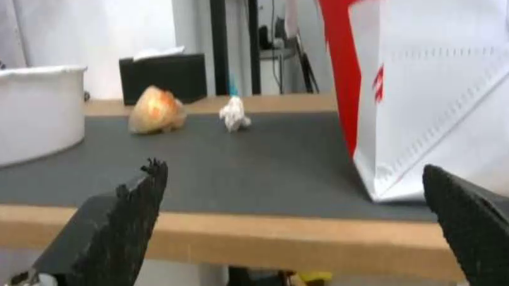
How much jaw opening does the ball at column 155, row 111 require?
9.2 cm.
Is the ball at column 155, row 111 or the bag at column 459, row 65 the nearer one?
The bag.
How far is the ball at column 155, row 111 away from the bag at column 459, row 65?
45.0 cm.
